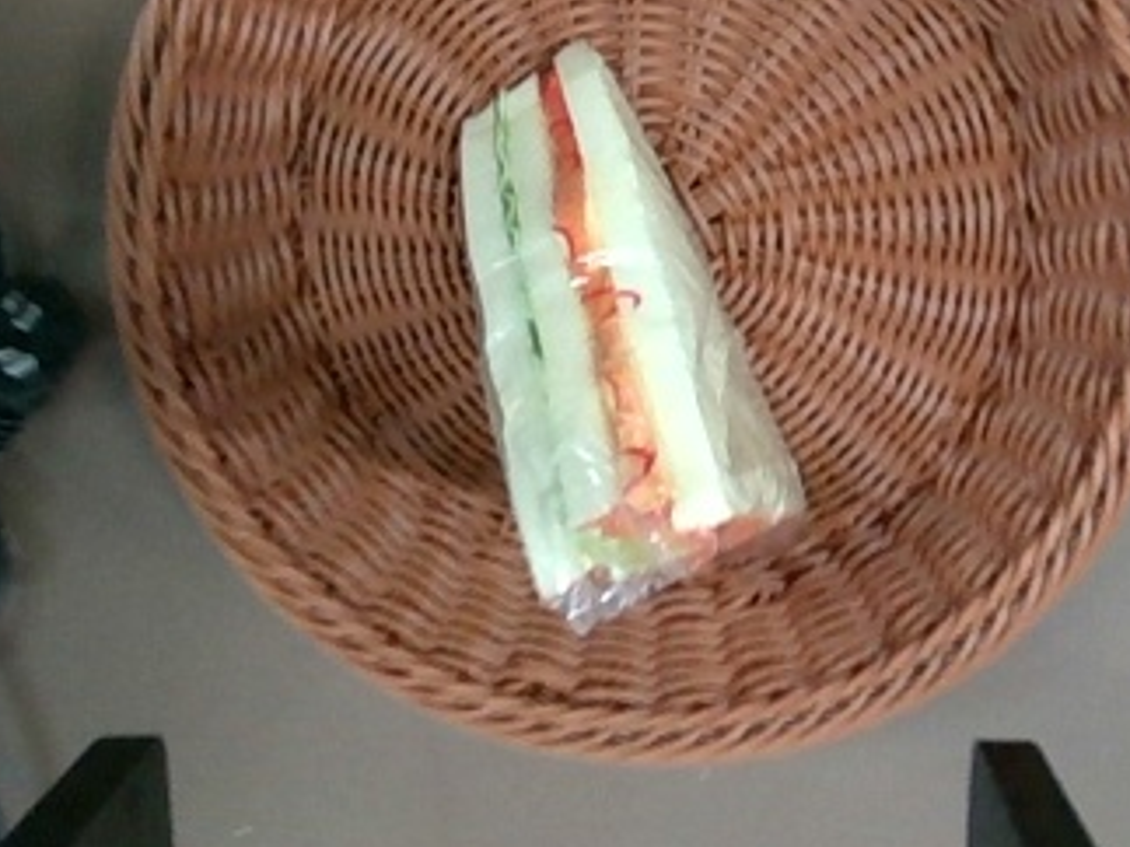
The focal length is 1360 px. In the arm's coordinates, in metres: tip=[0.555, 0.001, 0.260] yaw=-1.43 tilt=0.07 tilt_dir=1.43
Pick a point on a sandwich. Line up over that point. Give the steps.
Sandwich: pixel (610, 358)
Spot straight below the gripper: (667, 469)
Error right in the picture: about -0.015 m
Error up in the picture: about 0.021 m
Picture right, in the arm's axes = (cos(yaw), sin(yaw)) = (cos(-1.43), sin(-1.43)) = (0.140, -0.990)
Picture up, in the arm's axes = (-sin(yaw), cos(yaw)) = (0.990, 0.140)
Move = error right * picture right + error up * picture up = -0.015 * (0.140, -0.990) + 0.021 * (0.990, 0.140) = (0.019, 0.018) m
New position = tip + move = (0.555, 0.001) + (0.019, 0.018) = (0.574, 0.019) m
Length of the move = sqrt(0.019^2 + 0.018^2) = 0.026 m
Already lined up (within 0.02 m)? 0.026 >= 0.02, so no
